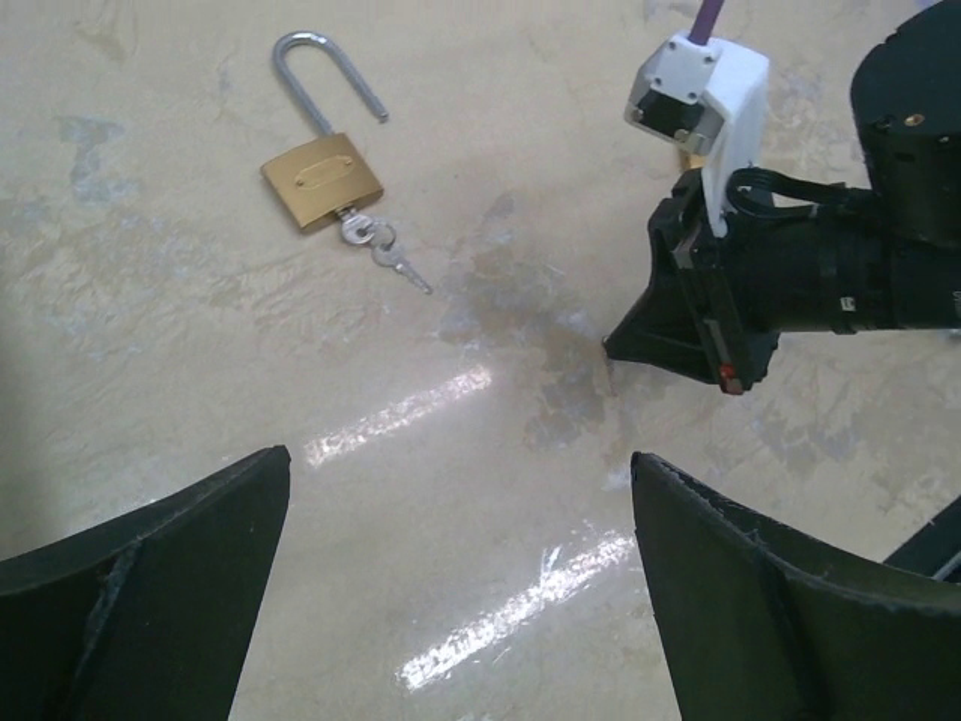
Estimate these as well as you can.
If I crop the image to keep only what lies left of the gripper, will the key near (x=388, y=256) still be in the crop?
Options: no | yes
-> yes
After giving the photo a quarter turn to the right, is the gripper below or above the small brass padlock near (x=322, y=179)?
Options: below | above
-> below
